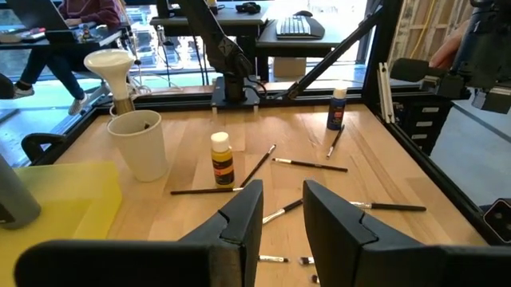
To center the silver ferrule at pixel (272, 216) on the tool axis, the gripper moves 1.1 centimeters to the right and 17.8 centimeters down.
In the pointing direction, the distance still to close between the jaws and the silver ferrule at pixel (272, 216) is 23.4 centimeters.
